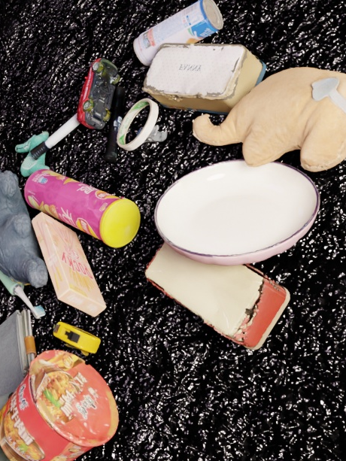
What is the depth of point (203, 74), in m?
0.959
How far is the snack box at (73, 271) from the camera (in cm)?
101.6
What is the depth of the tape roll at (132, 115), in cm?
106.2
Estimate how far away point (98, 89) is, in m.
1.125
